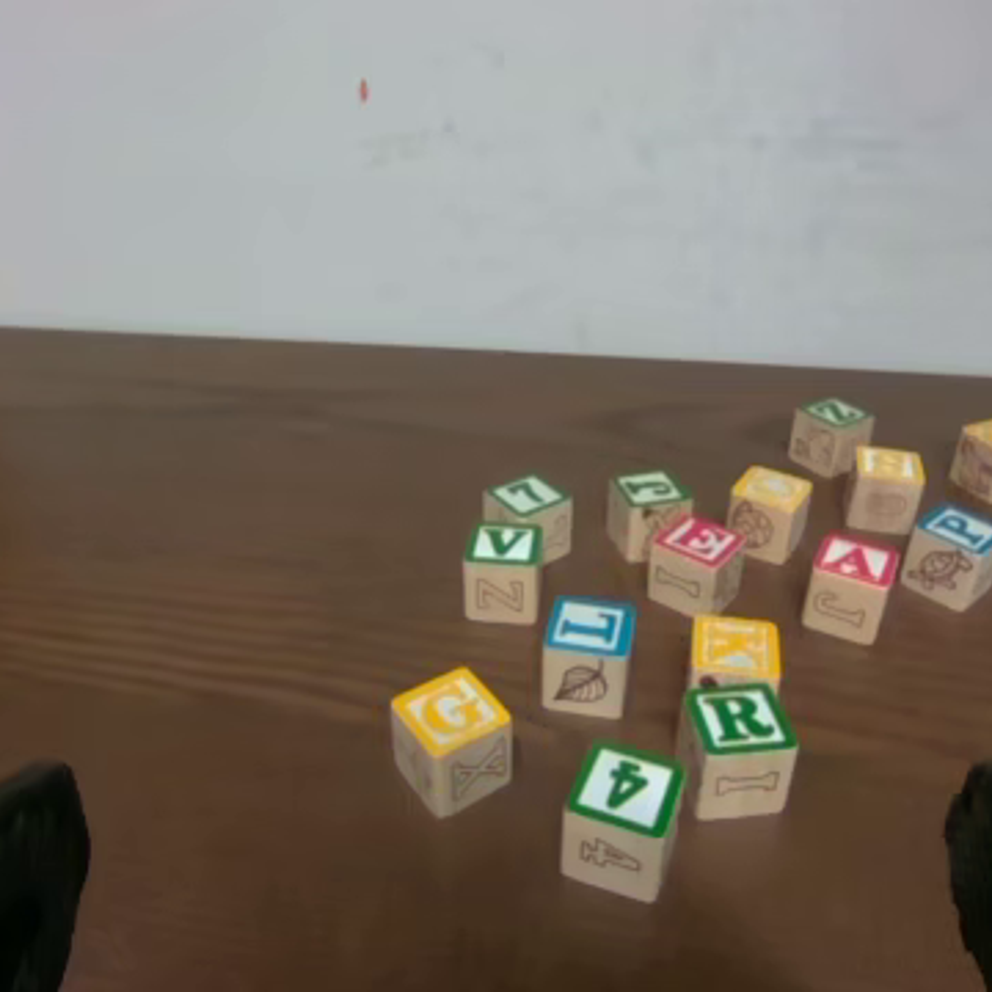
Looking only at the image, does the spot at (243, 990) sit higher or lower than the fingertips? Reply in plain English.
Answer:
The spot at (243, 990) is lower in the image.
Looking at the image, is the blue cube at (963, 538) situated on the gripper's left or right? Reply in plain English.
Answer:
Going by the photo, right.
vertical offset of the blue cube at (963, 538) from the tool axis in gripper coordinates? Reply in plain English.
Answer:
It's 4.2 in down in the gripper's frame.
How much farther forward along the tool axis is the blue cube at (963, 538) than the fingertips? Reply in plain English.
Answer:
10.1 in along the approach axis.
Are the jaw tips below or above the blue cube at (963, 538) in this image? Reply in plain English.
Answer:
The jaw tips appear below the blue cube at (963, 538) in the image.
